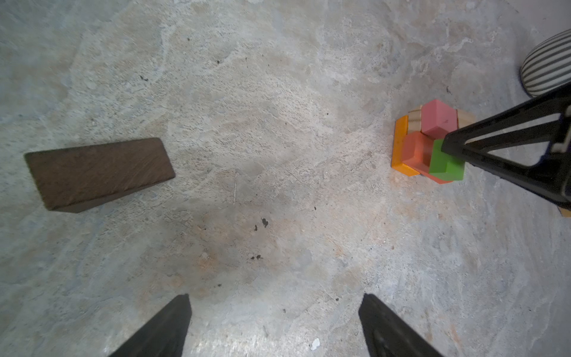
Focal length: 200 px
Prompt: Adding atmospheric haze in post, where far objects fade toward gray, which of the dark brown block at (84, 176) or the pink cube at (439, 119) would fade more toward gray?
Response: the pink cube

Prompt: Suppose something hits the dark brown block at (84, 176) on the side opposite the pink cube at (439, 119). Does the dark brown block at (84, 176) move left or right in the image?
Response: right

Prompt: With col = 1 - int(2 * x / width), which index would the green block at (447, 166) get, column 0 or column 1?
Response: column 0

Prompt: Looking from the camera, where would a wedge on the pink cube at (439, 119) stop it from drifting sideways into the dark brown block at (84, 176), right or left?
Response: left

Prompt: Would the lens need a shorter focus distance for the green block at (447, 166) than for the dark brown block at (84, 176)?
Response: no

